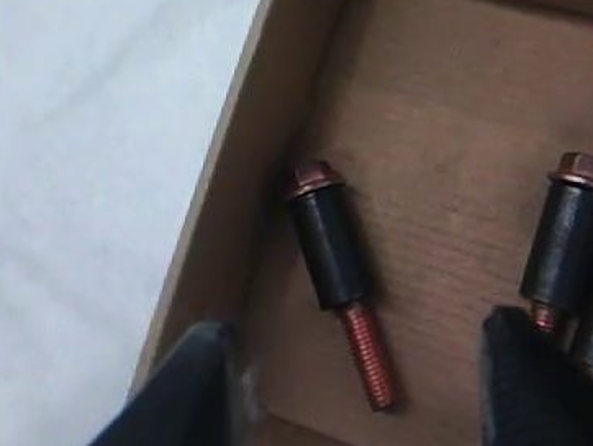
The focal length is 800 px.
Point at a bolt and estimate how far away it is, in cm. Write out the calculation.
Position in the image: (325, 227)
Opposite edges: (306, 163), (381, 411)
Apparent span = sqrt((381 - 306)^2 + (411 - 163)^2) = 259 px
True span: about 7.6 cm
Depth = focal length * true span / apparent span = 800 * 7.6 / 259 = 23.5 cm
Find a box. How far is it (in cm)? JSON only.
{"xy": [434, 51], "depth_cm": 26.0}
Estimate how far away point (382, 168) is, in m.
0.253
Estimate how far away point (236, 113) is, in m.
0.220
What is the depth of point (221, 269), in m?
0.234
